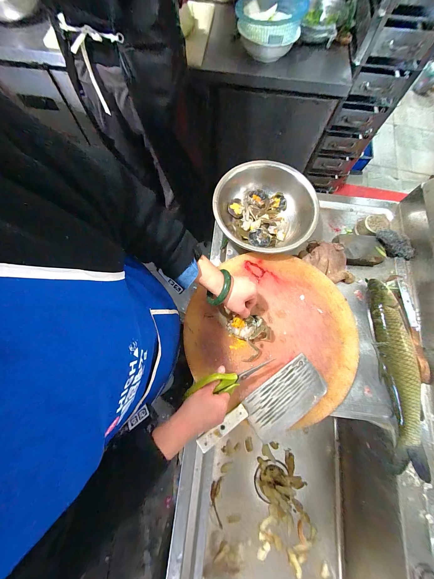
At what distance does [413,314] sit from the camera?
0.55 meters

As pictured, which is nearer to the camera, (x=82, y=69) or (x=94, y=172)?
(x=94, y=172)

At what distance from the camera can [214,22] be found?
1.09m

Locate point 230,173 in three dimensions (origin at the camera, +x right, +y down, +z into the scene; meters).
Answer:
(0.039, -0.326, 0.617)

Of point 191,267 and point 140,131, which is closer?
point 191,267

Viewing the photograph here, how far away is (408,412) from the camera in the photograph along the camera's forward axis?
0.50 m

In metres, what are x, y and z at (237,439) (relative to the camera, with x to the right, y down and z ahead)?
(0.066, 0.485, 0.707)

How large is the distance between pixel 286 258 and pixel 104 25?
0.69m

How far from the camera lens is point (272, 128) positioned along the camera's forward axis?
1.05 metres

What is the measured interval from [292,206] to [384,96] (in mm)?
855

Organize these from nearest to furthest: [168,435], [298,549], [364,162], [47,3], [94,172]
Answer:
[94,172]
[168,435]
[47,3]
[298,549]
[364,162]

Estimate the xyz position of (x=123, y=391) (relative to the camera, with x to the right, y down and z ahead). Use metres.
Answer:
(-0.108, 0.118, 0.252)

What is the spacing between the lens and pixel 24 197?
168mm

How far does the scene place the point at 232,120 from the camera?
103.9 cm

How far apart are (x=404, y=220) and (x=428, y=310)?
0.939 feet

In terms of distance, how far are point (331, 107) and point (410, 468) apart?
49.36 inches

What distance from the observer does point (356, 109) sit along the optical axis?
3.407ft

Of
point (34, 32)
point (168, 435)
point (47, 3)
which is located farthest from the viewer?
point (34, 32)

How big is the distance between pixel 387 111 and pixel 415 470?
1387 millimetres

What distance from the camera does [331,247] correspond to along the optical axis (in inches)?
24.81

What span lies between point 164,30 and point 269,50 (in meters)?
0.51

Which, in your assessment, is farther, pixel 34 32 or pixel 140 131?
pixel 34 32

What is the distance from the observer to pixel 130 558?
1.03m
